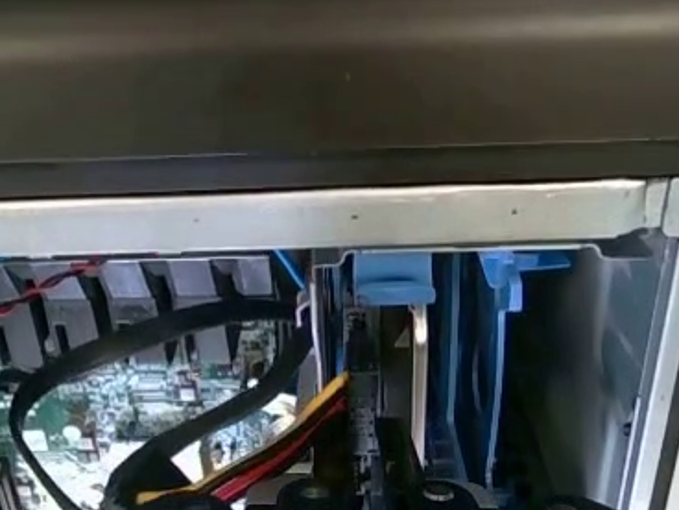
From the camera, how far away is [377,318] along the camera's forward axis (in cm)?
16.2

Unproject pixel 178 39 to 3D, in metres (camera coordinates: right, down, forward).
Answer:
(-0.026, -0.035, 0.116)

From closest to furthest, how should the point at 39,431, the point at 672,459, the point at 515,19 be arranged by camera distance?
1. the point at 515,19
2. the point at 672,459
3. the point at 39,431

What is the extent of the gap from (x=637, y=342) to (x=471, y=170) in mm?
66

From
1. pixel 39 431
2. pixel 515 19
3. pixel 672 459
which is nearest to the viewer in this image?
pixel 515 19

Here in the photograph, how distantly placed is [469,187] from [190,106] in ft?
0.164

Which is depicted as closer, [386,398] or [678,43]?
[678,43]

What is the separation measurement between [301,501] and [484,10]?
0.081 metres

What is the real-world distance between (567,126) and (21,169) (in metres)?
0.094

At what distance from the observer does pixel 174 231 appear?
131 millimetres

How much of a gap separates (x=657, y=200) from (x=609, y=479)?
8.3cm

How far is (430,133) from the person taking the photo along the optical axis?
4.79 inches

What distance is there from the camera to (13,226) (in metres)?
0.130

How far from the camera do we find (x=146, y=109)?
12.0 cm

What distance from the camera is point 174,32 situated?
116 millimetres

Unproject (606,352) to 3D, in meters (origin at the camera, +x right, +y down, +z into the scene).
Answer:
(0.067, 0.024, 0.187)

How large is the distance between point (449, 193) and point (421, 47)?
26 millimetres

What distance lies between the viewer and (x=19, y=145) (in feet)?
0.399

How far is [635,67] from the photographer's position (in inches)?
4.66

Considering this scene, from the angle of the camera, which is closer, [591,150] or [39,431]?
[591,150]

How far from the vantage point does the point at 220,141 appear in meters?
0.122

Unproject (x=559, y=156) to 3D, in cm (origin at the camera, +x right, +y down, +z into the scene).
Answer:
(3.7, -1.7, 12.5)

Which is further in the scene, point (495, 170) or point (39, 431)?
point (39, 431)
